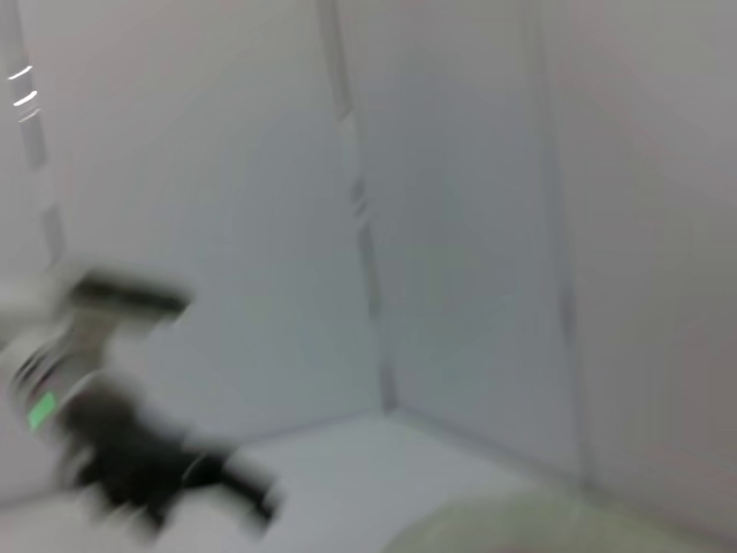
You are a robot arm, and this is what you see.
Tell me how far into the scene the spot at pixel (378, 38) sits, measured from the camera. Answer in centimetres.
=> 88.4 centimetres
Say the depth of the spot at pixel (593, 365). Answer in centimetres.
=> 65.1 centimetres
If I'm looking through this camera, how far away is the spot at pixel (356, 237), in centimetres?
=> 102.4 centimetres
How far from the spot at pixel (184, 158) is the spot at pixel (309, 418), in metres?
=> 0.403 metres
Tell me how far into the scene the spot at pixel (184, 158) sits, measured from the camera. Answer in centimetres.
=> 89.9 centimetres
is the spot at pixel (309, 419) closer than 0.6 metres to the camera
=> No
